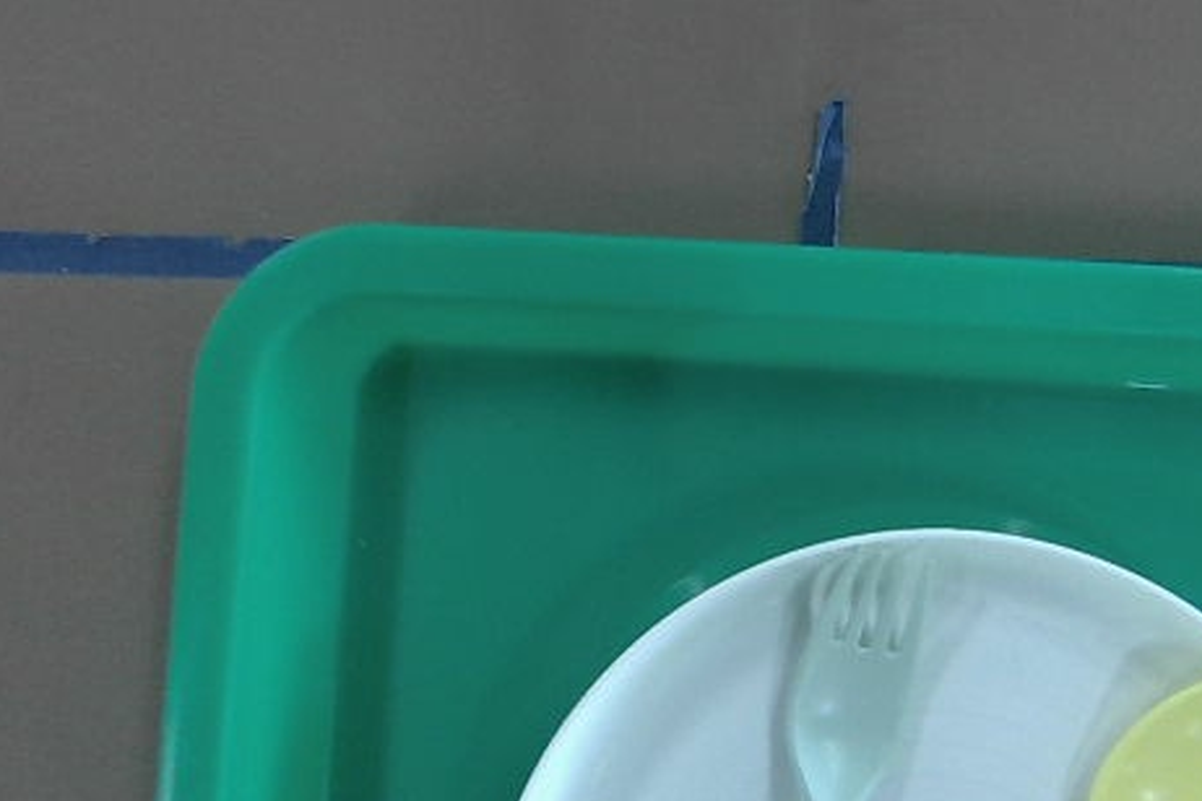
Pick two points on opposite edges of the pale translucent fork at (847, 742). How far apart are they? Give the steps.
True size: about 2.5 cm
Opposite edges: (787, 730), (897, 752)
Size in the image = sqrt((897 - 787)^2 + (752 - 730)^2) = 112 px
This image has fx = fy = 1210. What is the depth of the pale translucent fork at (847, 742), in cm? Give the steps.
Distance from the camera = focal length * true size / size in the image = 1210 * 2.5 / 112 = 27.0 cm
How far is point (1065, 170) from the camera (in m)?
0.276
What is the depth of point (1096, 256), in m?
0.274
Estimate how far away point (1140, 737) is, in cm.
25.8
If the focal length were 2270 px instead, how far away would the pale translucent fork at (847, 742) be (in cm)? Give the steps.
Distance from the camera = focal length * true size / size in the image = 2270 * 2.5 / 112 = 50.7 cm
